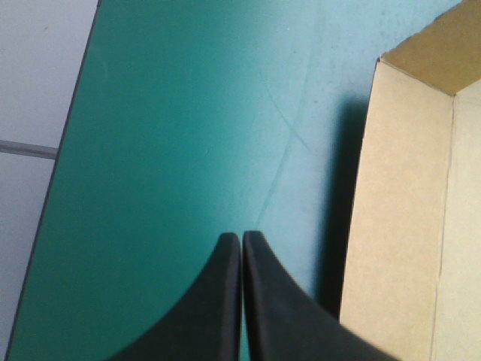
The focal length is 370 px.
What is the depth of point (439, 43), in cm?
28.1
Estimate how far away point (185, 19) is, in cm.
34.2
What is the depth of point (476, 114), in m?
0.338
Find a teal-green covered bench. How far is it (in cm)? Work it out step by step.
Position in the image: (173, 113)
Edges: (65, 135), (344, 210)
Size in the image = sqrt((344 - 65)^2 + (210 - 135)^2) = 289 px
True size: about 24.3 cm
Distance = focal length * true size / size in the image = 370 * 24.3 / 289 = 31.1 cm
